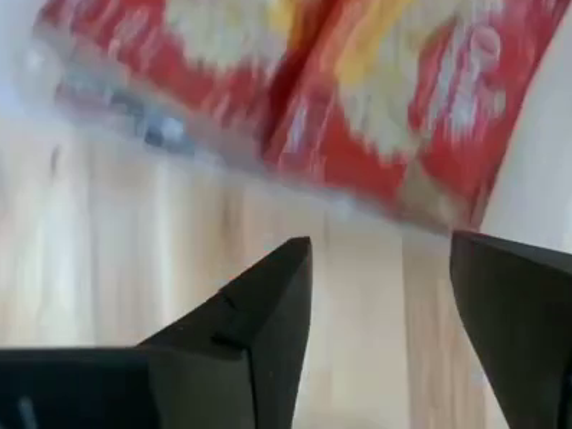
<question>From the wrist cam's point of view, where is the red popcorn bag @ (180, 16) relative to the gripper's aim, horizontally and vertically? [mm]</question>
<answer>The offset is 76 millimetres left and 51 millimetres up.</answer>
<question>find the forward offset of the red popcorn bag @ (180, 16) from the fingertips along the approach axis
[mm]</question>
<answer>Close to 108 millimetres.</answer>
